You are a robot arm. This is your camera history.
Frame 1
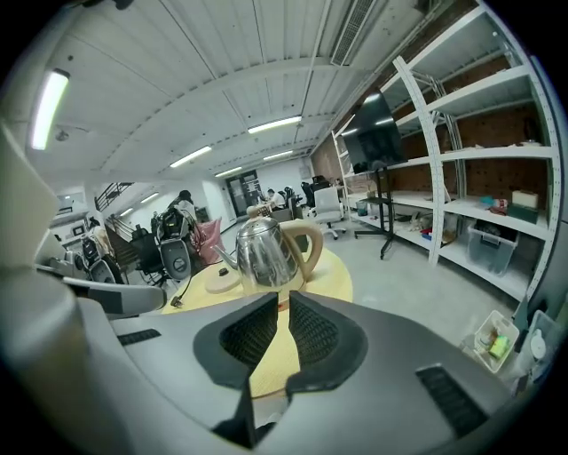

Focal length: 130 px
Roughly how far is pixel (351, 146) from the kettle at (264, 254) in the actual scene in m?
approximately 2.2 m
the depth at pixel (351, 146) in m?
approximately 1.7 m
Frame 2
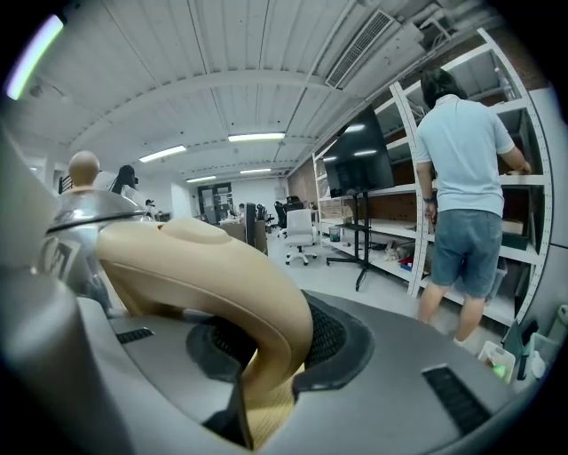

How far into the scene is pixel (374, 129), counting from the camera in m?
approximately 0.8 m
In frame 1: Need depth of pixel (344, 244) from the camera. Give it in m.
approximately 1.9 m
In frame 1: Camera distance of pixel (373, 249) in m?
approximately 1.6 m
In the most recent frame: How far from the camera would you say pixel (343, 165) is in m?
approximately 1.5 m
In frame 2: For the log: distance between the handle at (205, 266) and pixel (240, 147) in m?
approximately 4.5 m
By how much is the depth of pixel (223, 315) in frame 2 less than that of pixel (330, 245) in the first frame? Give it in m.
2.0 m
